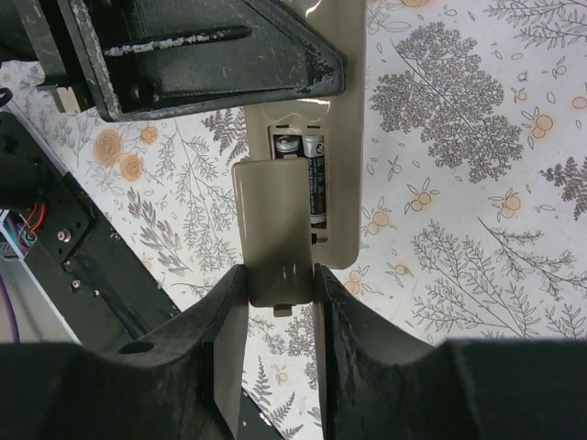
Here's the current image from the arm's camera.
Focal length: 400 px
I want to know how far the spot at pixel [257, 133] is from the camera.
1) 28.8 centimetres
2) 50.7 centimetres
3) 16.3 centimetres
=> 3) 16.3 centimetres
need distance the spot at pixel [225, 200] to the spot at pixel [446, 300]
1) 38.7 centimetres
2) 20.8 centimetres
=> 2) 20.8 centimetres
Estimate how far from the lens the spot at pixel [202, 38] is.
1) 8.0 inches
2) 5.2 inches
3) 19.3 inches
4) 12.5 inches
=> 2) 5.2 inches
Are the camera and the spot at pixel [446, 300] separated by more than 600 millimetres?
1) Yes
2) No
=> 2) No
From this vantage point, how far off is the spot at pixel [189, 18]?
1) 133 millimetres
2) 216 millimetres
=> 1) 133 millimetres
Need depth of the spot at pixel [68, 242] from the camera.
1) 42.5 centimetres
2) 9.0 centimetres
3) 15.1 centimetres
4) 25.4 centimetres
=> 1) 42.5 centimetres
